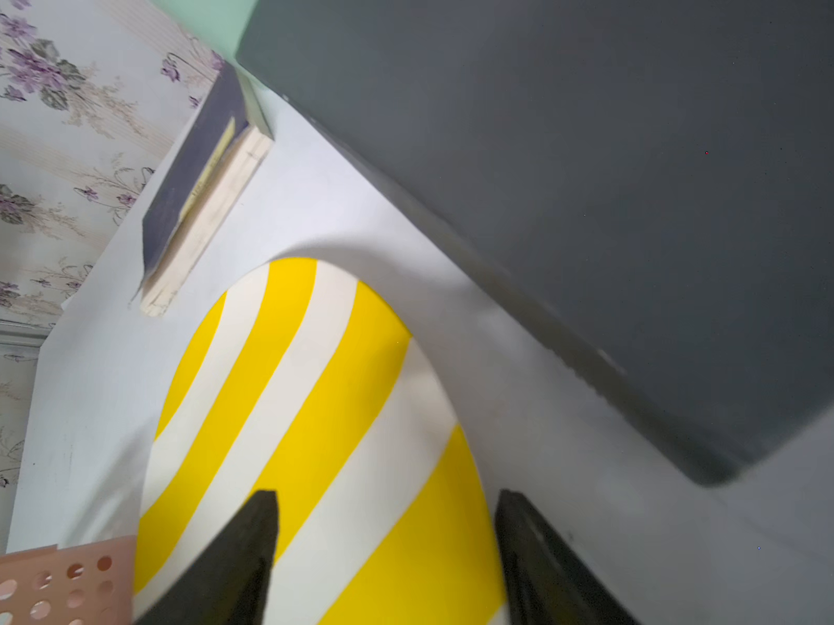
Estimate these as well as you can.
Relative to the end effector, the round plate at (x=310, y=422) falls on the left.
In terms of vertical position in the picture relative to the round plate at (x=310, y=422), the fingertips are further down.
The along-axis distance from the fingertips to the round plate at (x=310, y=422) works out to 5.7 centimetres.
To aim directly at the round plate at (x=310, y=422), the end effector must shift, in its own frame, down.
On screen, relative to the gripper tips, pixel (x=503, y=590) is lower.
